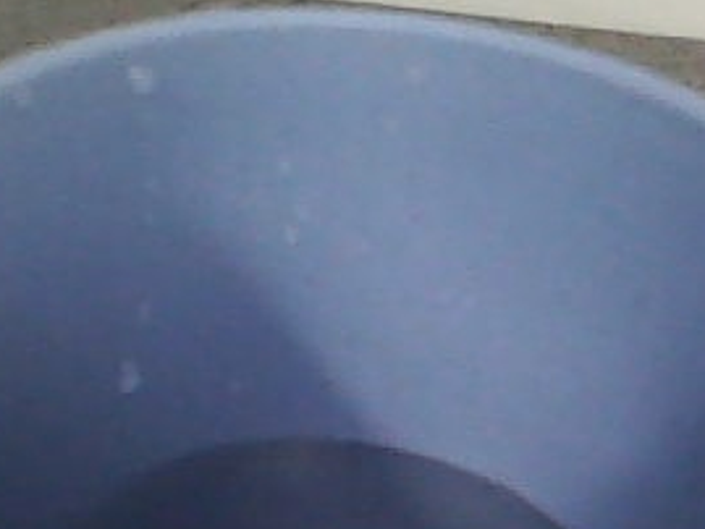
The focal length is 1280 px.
- From this vantage point, how far off is the spot at pixel <449, 449>?
a) 26.9 centimetres
b) 57.0 centimetres
c) 12.7 centimetres
- c
- The spot at pixel <64, 77> is how far from the camera?
a) 30.9 centimetres
b) 18.0 centimetres
c) 10.5 centimetres
- c
- depth from camera for the spot at pixel <74, 404>
a) 6.9 centimetres
b) 11.7 centimetres
- b
- The spot at pixel <467, 278> — depth?
a) 23.4 centimetres
b) 11.7 centimetres
c) 5.8 centimetres
d) 2.9 centimetres
- b
